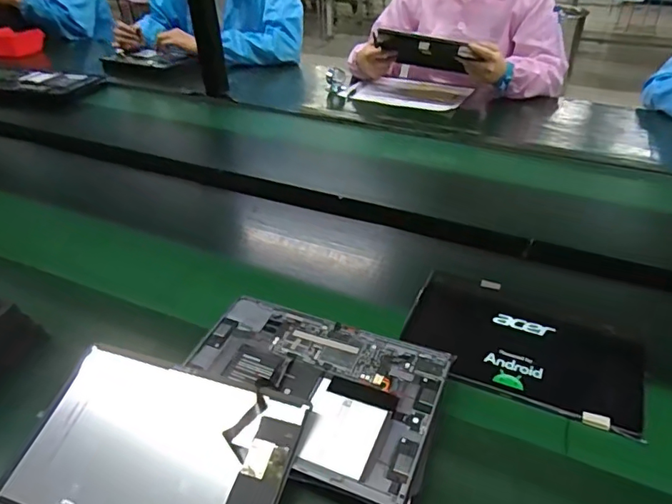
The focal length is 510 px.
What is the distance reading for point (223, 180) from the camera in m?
1.370

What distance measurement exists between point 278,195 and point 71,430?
0.937 metres

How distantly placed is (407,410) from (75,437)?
308 mm

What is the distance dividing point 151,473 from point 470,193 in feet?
3.806

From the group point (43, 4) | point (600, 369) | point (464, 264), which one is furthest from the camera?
point (43, 4)

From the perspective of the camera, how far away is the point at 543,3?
1234mm

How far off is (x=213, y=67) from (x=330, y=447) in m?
0.998

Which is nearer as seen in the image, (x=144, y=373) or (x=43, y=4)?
(x=144, y=373)

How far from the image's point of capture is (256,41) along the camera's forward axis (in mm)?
1446

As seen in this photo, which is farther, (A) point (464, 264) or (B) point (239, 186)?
(B) point (239, 186)

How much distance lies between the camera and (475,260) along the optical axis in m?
0.714

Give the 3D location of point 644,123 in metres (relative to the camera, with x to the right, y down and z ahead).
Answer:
(0.736, -0.305, 1.202)

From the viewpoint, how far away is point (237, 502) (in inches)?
16.80

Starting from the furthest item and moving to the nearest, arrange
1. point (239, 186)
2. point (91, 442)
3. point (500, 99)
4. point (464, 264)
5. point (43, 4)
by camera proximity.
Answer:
1. point (43, 4)
2. point (239, 186)
3. point (500, 99)
4. point (464, 264)
5. point (91, 442)

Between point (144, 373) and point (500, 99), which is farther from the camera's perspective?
point (500, 99)

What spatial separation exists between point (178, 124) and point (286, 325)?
0.904 metres

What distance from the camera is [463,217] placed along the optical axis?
4.799ft

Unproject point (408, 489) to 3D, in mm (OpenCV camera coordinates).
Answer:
(60, 195, 421)

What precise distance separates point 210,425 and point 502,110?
107.3 cm

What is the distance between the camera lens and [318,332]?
0.562 metres

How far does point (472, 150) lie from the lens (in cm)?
134.9

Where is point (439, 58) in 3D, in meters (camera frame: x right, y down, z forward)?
(0.237, -0.442, 1.165)

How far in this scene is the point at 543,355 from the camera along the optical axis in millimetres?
556
